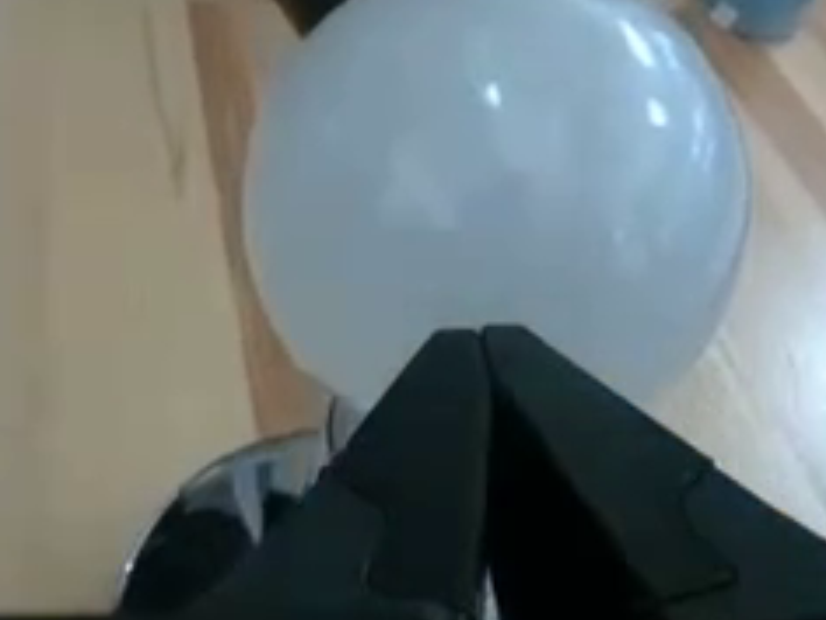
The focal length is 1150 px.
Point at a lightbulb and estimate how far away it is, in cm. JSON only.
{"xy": [498, 183], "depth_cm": 12.8}
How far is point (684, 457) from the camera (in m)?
0.077
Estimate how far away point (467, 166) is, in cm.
12.8
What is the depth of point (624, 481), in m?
0.073
